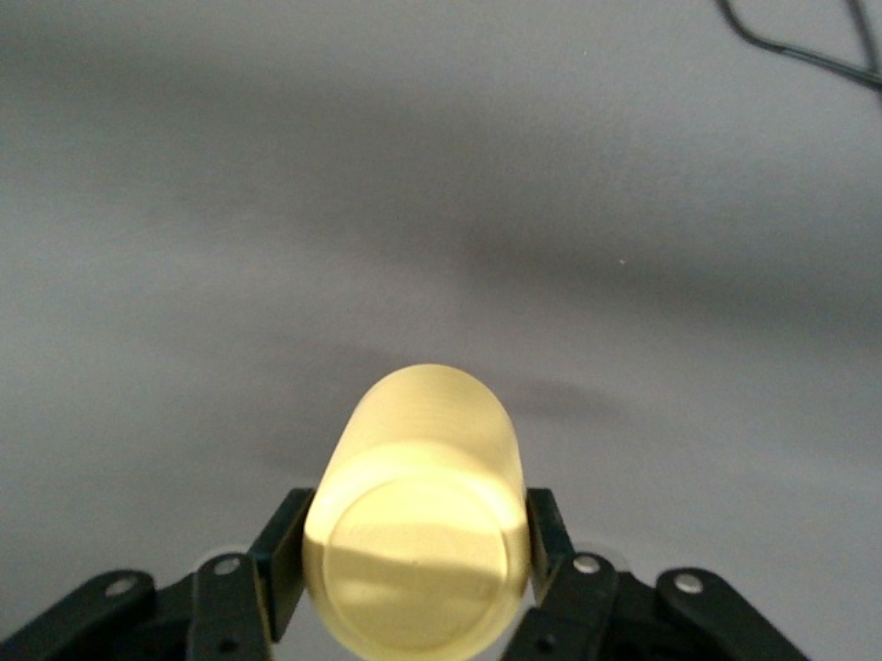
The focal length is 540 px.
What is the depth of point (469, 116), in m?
0.289
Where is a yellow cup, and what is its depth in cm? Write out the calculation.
Position in the image: (418, 537)
Edge pixels: (309, 512), (525, 512)
Size in the image = 525 - 309 = 216 px
Physical size ≈ 5.2 cm
Distance from the camera = focal length × physical size / size in the image = 540 × 5.2 / 216 = 13.0 cm
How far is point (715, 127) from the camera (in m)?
0.281
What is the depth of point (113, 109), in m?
0.303
